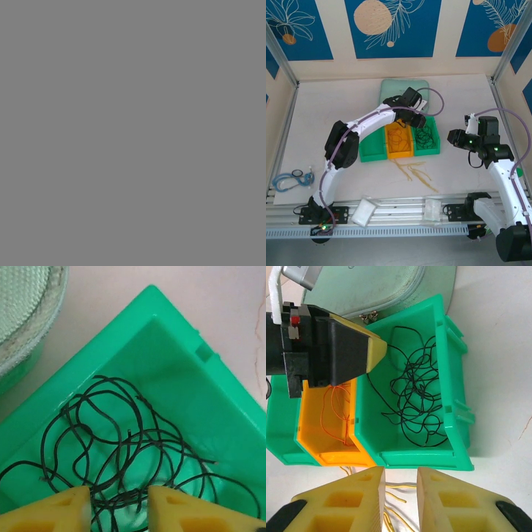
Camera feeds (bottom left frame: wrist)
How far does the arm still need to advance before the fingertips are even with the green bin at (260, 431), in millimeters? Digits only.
35

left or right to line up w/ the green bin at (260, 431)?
right

